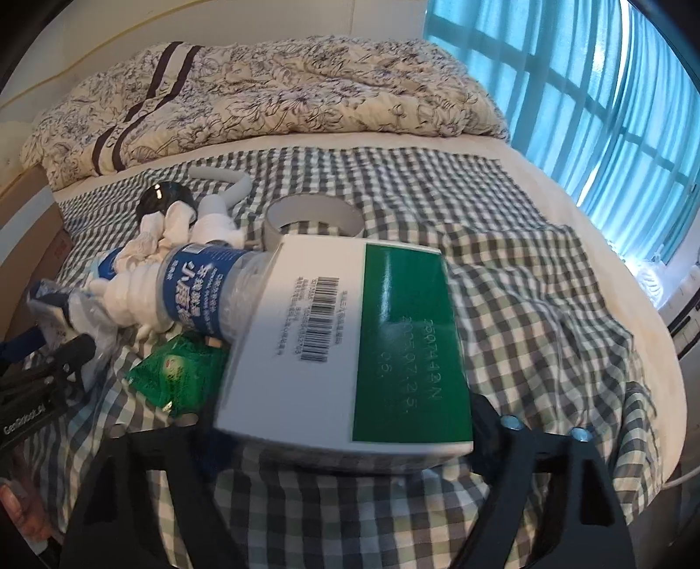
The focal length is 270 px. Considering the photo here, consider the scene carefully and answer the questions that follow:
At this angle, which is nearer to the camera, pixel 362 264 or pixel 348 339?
pixel 348 339

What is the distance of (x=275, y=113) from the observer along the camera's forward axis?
428 mm

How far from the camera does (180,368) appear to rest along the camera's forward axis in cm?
12.8

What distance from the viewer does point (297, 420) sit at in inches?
2.82

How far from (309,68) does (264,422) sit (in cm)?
85.7

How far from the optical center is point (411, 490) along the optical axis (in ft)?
0.346

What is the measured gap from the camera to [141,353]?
15.3cm

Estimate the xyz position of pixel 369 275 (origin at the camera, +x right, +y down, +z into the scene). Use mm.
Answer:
(8, -8, 111)

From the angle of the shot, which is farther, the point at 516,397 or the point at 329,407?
the point at 516,397

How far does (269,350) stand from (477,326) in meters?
0.165

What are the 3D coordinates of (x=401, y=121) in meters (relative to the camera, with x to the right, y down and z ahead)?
(0.105, -0.349, 0.457)

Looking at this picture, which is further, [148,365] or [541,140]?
[541,140]

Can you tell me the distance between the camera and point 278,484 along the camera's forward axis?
10.7 centimetres

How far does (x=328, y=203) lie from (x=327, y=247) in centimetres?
14.6

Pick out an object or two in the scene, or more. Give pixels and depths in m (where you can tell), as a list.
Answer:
- water bottle [206,280]
- green-and-white box [350,346]: 0.089 m

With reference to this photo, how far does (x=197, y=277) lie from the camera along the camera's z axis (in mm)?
141

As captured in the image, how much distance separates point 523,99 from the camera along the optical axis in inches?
41.37
